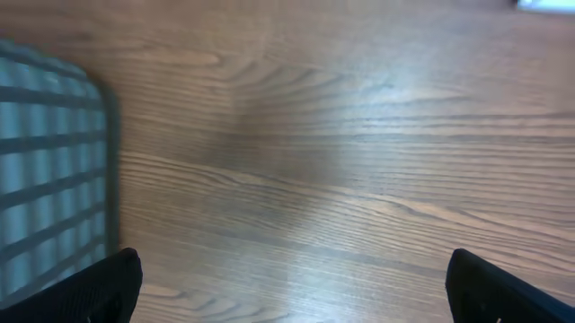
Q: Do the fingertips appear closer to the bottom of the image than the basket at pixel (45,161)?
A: yes
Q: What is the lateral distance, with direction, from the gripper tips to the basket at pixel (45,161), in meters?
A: left by 0.186
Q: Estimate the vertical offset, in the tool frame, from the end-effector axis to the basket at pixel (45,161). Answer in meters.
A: down by 0.025
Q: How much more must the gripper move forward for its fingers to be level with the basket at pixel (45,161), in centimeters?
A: 12.8
